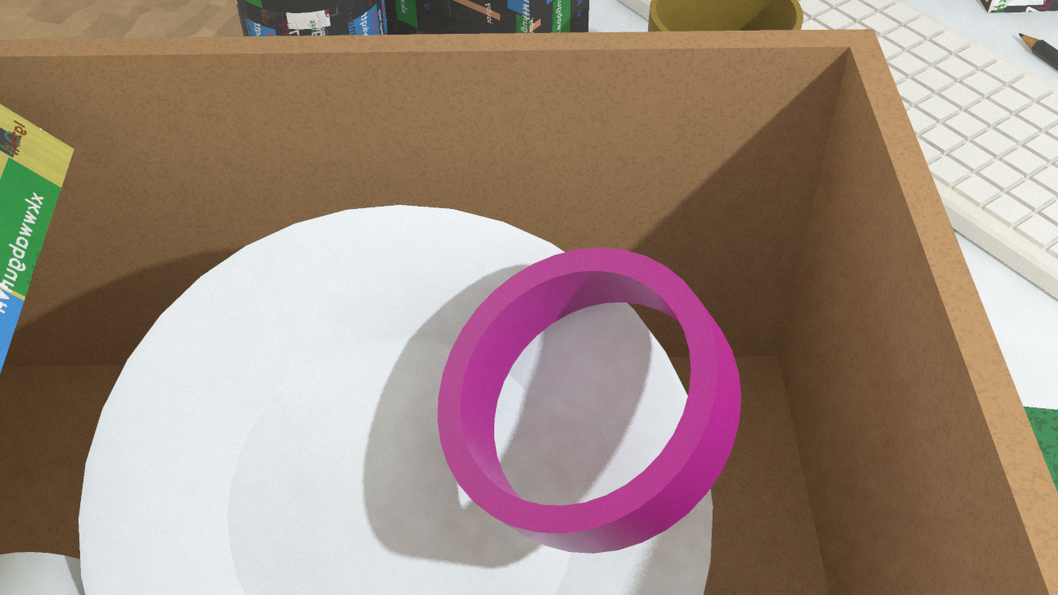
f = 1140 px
[request] So is point 623,459 further from the camera than 60 cm, would you say?
A. Yes
B. No
[reply] B
[request] Let me know the depth of point 350,29.
A. 35.2 cm
B. 59.2 cm
[reply] B
[request] is the camera less than 70 cm away from point 579,319
A. Yes
B. No
[reply] A
[request] Pick the nearer of point 679,362 and point 18,247.
A. point 18,247
B. point 679,362
[reply] A
[request] Range to point 1046,240?
A. 36.0 cm
B. 55.7 cm
C. 23.3 cm
D. 86.2 cm
[reply] B
[request] what depth is point 777,269 at
A. 11.7 cm
B. 48.5 cm
C. 23.8 cm
[reply] B
[request] Any idea how far point 777,269 is from point 679,362?
A. 4.0 cm
B. 6.7 cm
[reply] B
